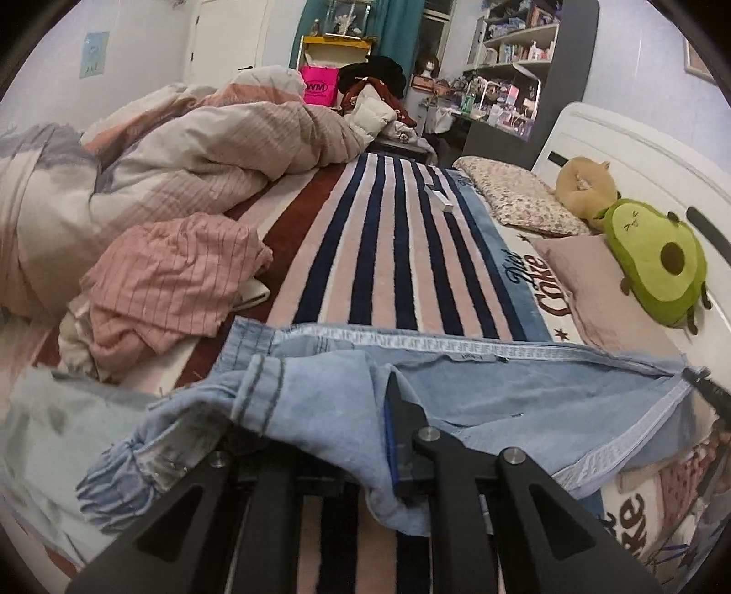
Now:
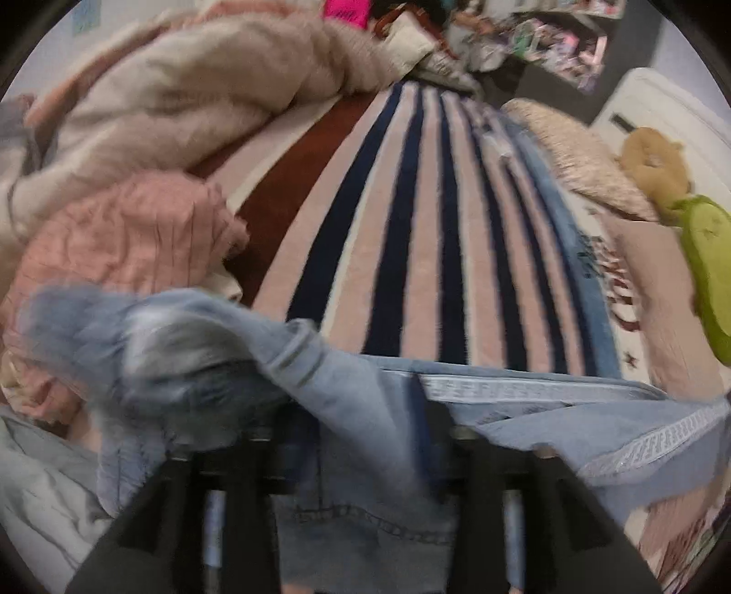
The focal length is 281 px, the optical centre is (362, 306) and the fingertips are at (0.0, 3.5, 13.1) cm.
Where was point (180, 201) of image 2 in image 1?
[236, 229]
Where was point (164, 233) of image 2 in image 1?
[227, 247]
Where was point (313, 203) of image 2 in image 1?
[308, 243]
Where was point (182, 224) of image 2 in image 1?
[240, 242]
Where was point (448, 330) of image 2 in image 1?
[403, 314]
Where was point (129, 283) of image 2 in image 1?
[199, 275]
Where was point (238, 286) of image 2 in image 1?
[266, 288]
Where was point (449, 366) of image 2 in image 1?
[405, 332]
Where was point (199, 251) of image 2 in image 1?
[248, 260]
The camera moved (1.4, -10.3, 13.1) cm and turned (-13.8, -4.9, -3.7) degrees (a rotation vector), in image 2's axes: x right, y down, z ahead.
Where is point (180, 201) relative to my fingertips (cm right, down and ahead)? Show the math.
Match in image 1: (236, 229)
Lens distortion: too large to triangulate
Depth ≈ 16.8 cm
Right of the camera ≈ -13.7 cm
Down from the camera ≈ -7.9 cm
From the fingertips = (right, down, depth) - fingertips = (-13.7, -7.9, 16.8) - (0.0, 3.5, 13.1) = (-13.7, -11.4, 3.7) cm
Between the fingers? no
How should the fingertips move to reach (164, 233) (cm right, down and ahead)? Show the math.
Match in image 1: (227, 247)
Lens distortion: too large to triangulate
Depth ≈ 16.7 cm
Right of the camera ≈ -14.9 cm
Down from the camera ≈ -5.5 cm
From the fingertips = (right, down, depth) - fingertips = (-14.9, -5.5, 16.7) - (0.0, 3.5, 13.1) = (-14.9, -9.0, 3.6) cm
Between the fingers? no
